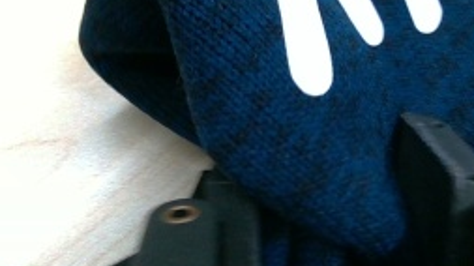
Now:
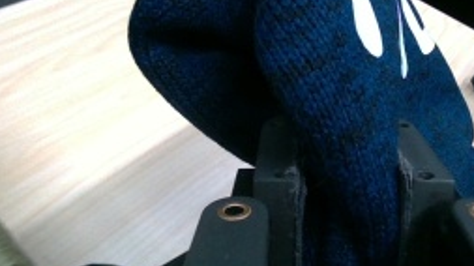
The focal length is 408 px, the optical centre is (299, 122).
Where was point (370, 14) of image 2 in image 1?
moved
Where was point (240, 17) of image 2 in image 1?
moved
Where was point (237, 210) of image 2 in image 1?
on the gripper
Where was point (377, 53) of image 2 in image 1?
moved
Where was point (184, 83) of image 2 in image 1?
moved
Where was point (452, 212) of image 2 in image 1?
on the gripper
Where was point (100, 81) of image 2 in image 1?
out of view
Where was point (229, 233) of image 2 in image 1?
on the gripper
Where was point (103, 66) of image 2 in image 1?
out of view
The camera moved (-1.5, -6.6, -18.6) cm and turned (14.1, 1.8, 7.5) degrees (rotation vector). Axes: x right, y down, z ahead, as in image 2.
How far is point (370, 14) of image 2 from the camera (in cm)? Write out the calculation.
Match in image 1: it moved, so can't triangulate
Depth ≈ 9.5 cm
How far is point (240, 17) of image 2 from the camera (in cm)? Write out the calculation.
Match in image 1: it moved, so can't triangulate
Depth ≈ 9.4 cm
